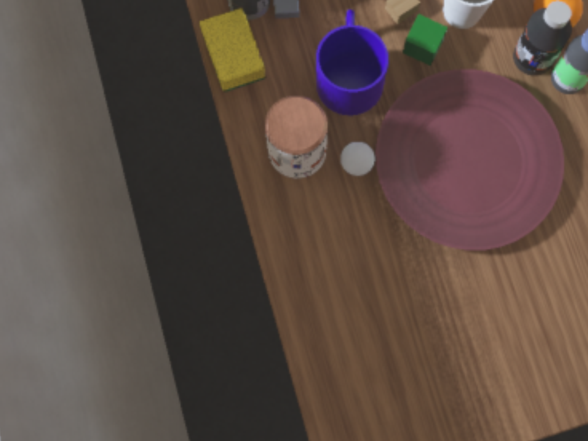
### Straight-line distance, the can at x=296, y=136 to the ball at x=357, y=158 in m?
Around 0.101 m.

### At what distance from the camera does the bottle at x=580, y=61 appear in m?
Around 1.118 m.

### Depth estimate for pixel x=480, y=182, please. In m, please.
Around 1.182 m.

### So how far away from us is the ball at x=357, y=158 in this picture in m?
Around 1.153 m.

### Does the camera see pixel x=179, y=16 from a shorter distance than pixel x=483, y=146?
No.

### I want to know how far the can at x=296, y=136 is from the camera. In m, please.
Around 1.090 m.

### Tell me the distance from the camera to pixel x=459, y=18. In m, please.
Around 1.199 m.

